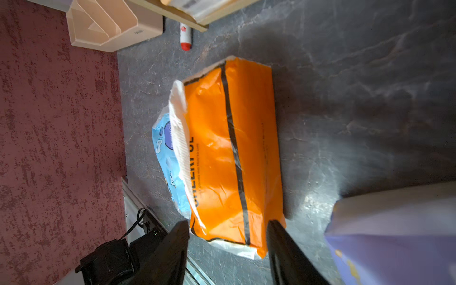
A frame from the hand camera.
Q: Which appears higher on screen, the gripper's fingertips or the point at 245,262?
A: The gripper's fingertips are higher in the picture.
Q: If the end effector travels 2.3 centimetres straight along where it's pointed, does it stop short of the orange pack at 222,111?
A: yes
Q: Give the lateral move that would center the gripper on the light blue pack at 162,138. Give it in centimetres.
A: About 9.9 centimetres left, I think.
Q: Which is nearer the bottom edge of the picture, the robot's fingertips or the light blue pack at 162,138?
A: The robot's fingertips are closer to the bottom edge than the light blue pack at 162,138.
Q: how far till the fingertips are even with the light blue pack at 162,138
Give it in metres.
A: 0.158 metres more.
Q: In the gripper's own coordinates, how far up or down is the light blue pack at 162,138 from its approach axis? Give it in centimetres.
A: Go 2.0 centimetres down.
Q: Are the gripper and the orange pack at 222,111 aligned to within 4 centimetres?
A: no
